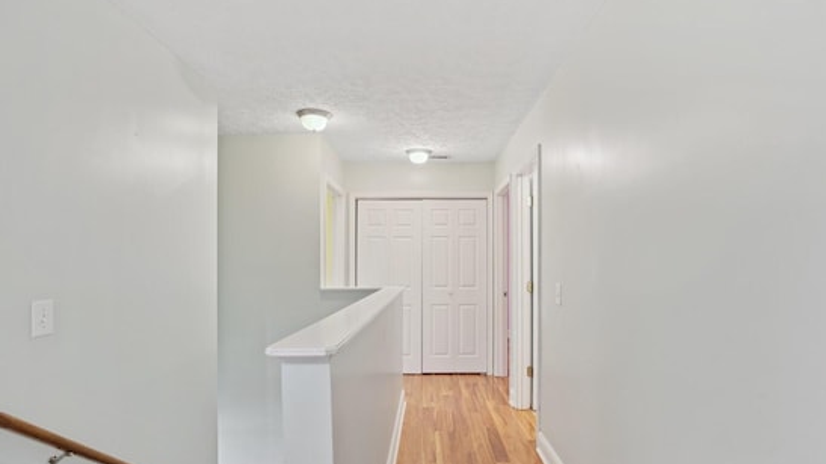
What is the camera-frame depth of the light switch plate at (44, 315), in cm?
174.5
